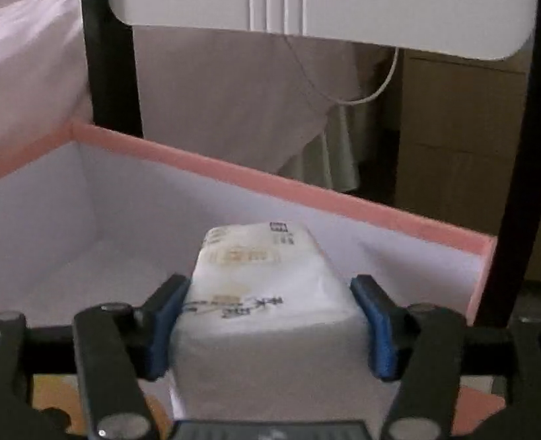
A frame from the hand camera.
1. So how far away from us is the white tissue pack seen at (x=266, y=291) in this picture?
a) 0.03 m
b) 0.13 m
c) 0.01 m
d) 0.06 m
b
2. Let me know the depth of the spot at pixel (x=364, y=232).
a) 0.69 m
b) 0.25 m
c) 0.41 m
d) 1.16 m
b
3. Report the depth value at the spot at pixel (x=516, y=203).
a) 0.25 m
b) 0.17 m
a
